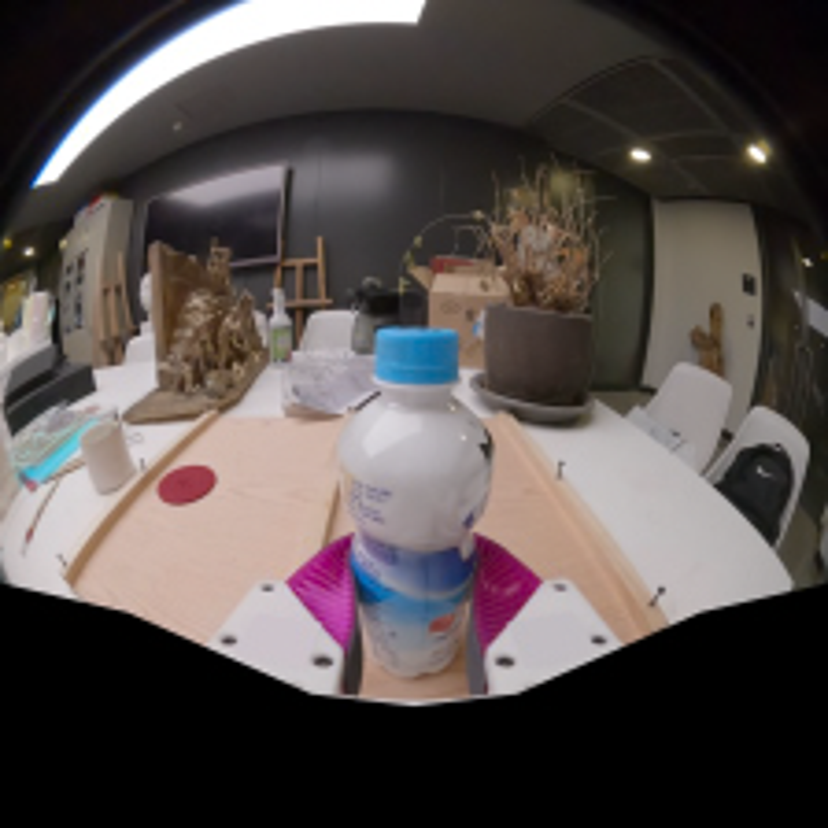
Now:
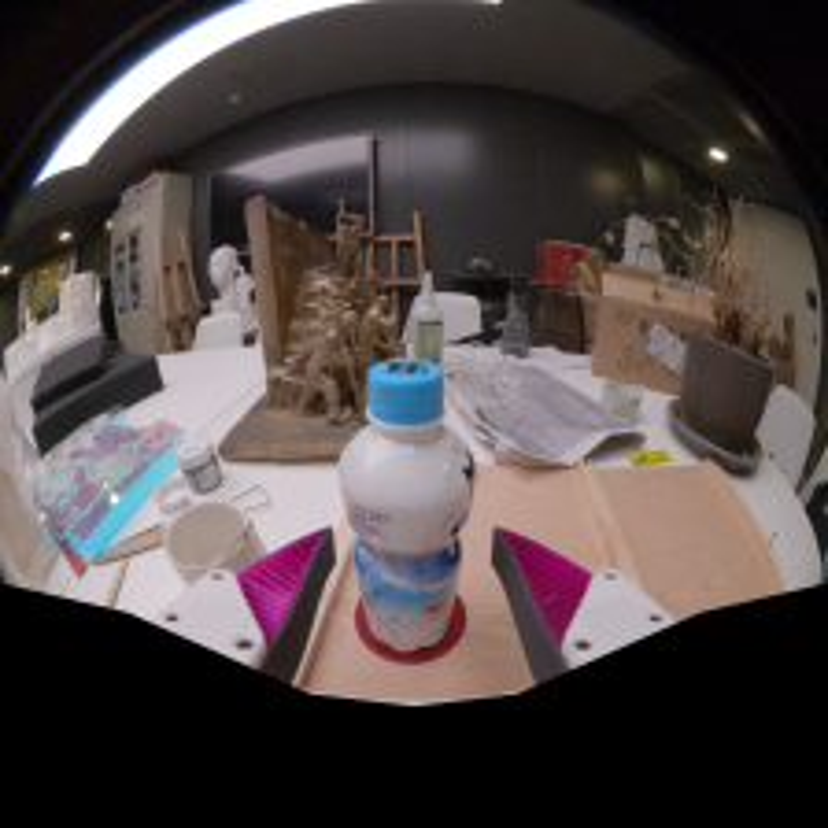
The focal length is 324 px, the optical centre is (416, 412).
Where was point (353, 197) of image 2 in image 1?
[265, 223]
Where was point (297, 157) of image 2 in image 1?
[221, 185]
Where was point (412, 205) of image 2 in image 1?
[317, 230]
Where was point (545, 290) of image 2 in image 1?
hidden
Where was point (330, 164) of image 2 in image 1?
[249, 192]
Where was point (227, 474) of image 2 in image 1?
[125, 431]
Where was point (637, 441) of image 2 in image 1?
hidden
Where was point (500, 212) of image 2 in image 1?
[398, 233]
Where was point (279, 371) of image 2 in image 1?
[163, 365]
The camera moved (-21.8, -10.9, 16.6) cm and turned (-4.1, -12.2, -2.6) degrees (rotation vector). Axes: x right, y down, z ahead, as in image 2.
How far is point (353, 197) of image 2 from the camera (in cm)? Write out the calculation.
In image 1: (265, 223)
Lens distortion: too large to triangulate
Estimated depth ≈ 192.2 cm
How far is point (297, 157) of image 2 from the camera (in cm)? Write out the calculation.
In image 1: (221, 185)
Lens distortion: too large to triangulate
Estimated depth ≈ 177.0 cm
